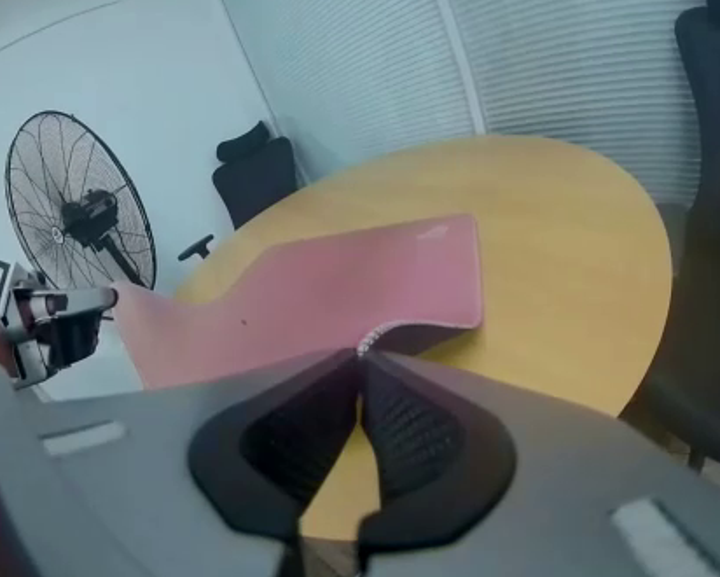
Prompt: how far away is the spot at (591, 165) from the camera in this shot
(Unit: cm) No need to be exact. Write numbers in words.
Response: thirty-four centimetres

Prompt: How far does the camera sit from the table at (570, 236) in cm? No need to be exact. Write numbers in words.
Response: twenty-seven centimetres

Prompt: Please estimate how far the spot at (401, 128) lies from the table at (570, 236). (Unit: cm) No need to be exact. Write numbers in words.
Response: eighty centimetres

Prompt: Give me the direct distance from the spot at (317, 275) to the spot at (285, 308). (Unit: cm) No need to be exact. Write numbers in words.
Response: seven centimetres

Prompt: Quick one: depth of the spot at (200, 72) in cm? No need to be exact. Write numbers in words.
Response: one hundred two centimetres

Prompt: How much distance separates the camera from the spot at (285, 308) in cm? No need to be exact. Write numbers in words.
Response: thirty-eight centimetres

Prompt: what is distance of the spot at (322, 210) to the camera
(Unit: cm) No need to be exact. Write numbers in words.
Response: sixty-five centimetres

Prompt: What is the true 3D distance from the spot at (322, 210) to the spot at (271, 158) in cm? No need to be exact. Write numbers in words.
Response: eighty-seven centimetres

